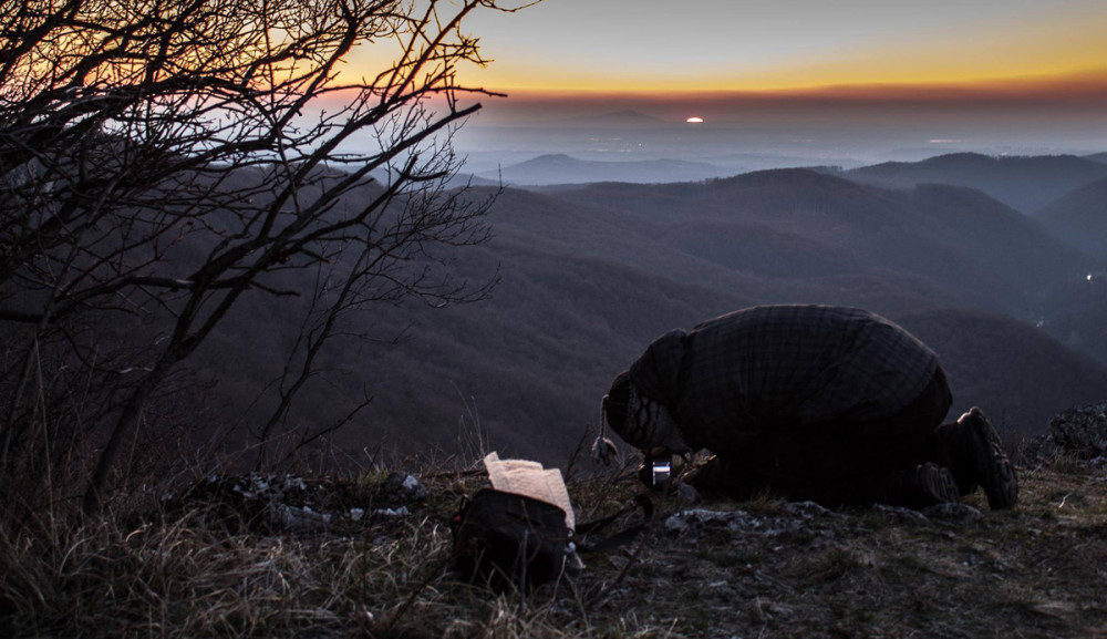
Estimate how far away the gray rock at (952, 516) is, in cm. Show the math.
Edge pixels: (922, 514), (983, 515)
Real size ≈ 27.5 cm
Size in pixels = sqrt((983 - 922)^2 + (515 - 514)^2) = 61 px
Focal length ≈ 820 px
Depth = focal length * real size / size in pixels = 820 * 27.5 / 61 = 369.7 cm
